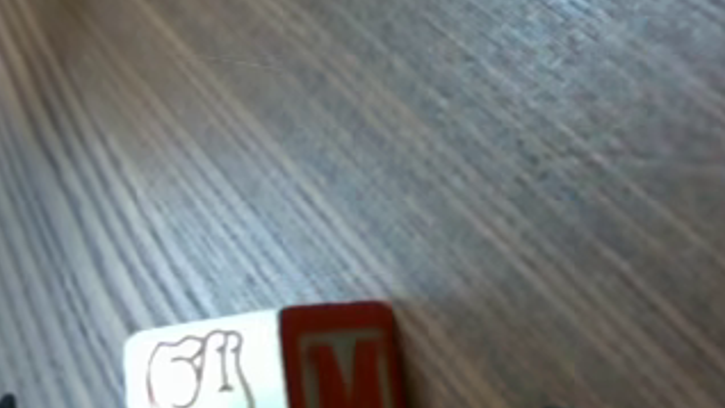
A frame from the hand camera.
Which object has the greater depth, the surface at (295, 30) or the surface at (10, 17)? The surface at (10, 17).
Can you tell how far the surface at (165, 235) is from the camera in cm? 15.1 centimetres.
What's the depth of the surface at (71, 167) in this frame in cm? 16.9 centimetres.
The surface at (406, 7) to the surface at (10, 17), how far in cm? 12.2 centimetres.
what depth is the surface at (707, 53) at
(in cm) 10.1 centimetres.
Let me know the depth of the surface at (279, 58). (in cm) 13.9 centimetres.
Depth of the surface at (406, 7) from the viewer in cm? 12.5 centimetres.
